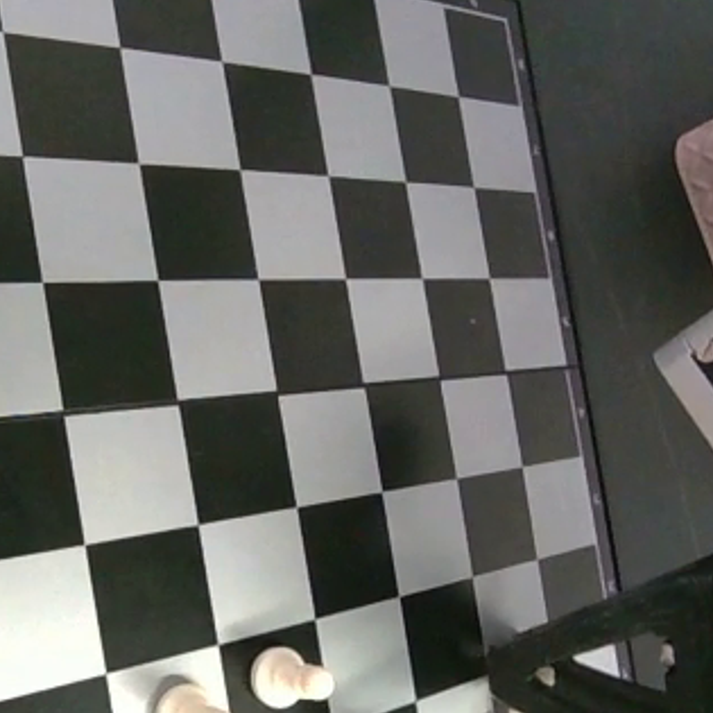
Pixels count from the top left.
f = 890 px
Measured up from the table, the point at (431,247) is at 1.6 cm.
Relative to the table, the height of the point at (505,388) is 1.6 cm.
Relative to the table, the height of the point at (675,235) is 0.0 cm.
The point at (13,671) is 1.5 cm above the table.
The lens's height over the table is 21.9 cm.
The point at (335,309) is 1.6 cm above the table.
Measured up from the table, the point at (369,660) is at 1.6 cm.
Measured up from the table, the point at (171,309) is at 1.6 cm.
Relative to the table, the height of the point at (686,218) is 0.0 cm.
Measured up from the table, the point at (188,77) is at 1.6 cm.
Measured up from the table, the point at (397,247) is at 1.6 cm.
